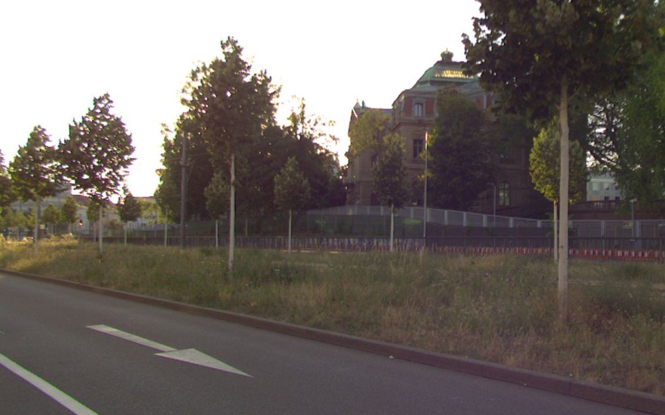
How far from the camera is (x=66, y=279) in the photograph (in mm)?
18772

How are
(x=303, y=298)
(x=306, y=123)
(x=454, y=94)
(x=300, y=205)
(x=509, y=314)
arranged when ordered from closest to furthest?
(x=509, y=314), (x=303, y=298), (x=300, y=205), (x=454, y=94), (x=306, y=123)

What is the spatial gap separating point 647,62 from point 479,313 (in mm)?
3786

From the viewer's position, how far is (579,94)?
27.2ft

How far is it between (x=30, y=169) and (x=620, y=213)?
40858mm

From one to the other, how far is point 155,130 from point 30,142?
169ft

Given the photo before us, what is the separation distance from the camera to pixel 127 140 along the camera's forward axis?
2416cm

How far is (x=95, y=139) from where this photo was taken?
23.4 metres

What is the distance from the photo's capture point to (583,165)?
23351 millimetres

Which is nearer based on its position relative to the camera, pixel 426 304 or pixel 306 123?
pixel 426 304

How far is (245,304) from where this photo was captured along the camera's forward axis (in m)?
11.6

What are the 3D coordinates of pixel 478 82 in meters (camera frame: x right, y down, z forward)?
(2.16, -1.80, 9.08)

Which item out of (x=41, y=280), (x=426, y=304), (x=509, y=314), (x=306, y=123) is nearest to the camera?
(x=509, y=314)

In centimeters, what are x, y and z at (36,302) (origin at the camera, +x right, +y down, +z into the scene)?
(-626, 198, 1426)

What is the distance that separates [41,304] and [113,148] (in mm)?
10764

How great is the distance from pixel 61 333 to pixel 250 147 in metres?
7.62

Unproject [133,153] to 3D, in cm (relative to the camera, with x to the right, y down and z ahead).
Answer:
(-735, -197, 2450)

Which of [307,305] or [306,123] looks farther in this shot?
[306,123]

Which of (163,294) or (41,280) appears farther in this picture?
(41,280)

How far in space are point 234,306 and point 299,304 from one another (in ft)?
4.21

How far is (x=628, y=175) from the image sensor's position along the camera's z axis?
4739 centimetres

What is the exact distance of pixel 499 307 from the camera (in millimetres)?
9577

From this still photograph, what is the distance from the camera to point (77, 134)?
2349 centimetres
